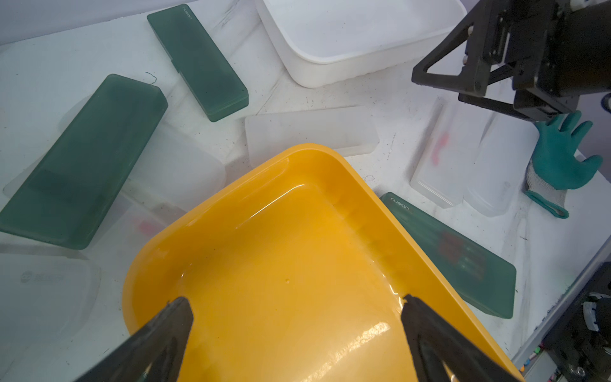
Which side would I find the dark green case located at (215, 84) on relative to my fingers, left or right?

left

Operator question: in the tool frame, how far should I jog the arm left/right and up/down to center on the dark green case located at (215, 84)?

left by 5.0 inches and up by 2.9 inches

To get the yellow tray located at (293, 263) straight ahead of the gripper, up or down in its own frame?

down

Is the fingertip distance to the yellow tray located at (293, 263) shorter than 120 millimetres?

no

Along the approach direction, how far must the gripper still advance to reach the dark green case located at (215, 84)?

11.2 inches

